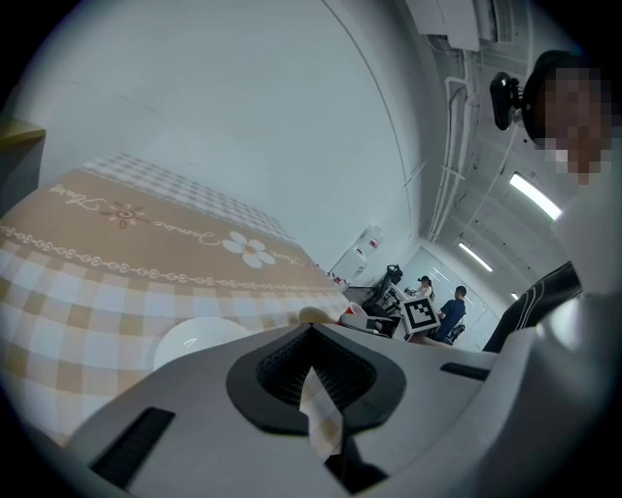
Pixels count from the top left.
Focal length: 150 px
(1) Please tell me whether the spot at x=276, y=245 or the spot at x=440, y=202 is farther from the camera.
Solution: the spot at x=440, y=202
(2) Is the white bowl at pixel x=199, y=340 nearer to the camera than the spot at x=306, y=167, or the other way round?
Solution: the white bowl at pixel x=199, y=340
(3) Going by depth from the camera, is the spot at x=245, y=200 the nearer one relative to the spot at x=441, y=264? True or false?
Solution: true
